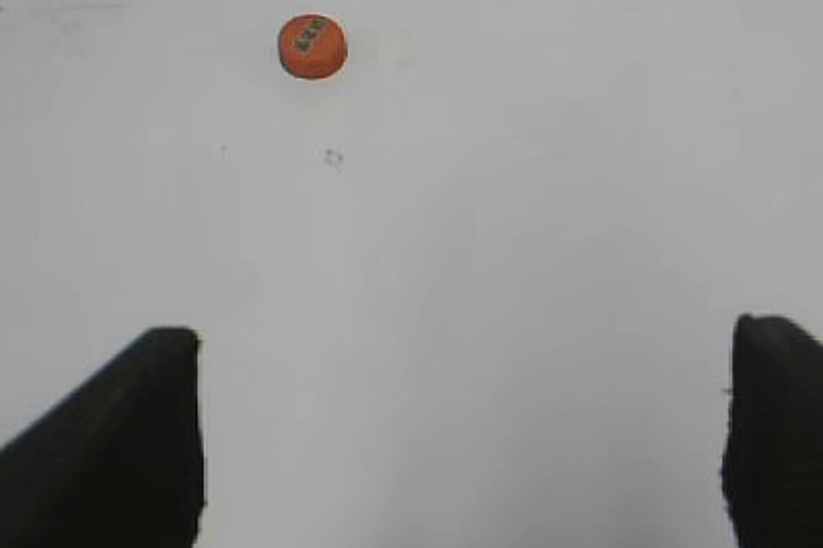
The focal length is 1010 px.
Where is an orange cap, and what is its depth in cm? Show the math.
Pixel: (315, 50)
Edges: (278, 46), (346, 46)
Span in the image = 346 - 278 = 68 px
Actual span ≈ 2.8 cm
Depth = focal length × actual span / span in the image = 1010 × 2.8 / 68 = 41.6 cm
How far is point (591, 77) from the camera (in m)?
0.442
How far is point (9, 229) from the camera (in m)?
0.382
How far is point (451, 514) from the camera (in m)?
0.328
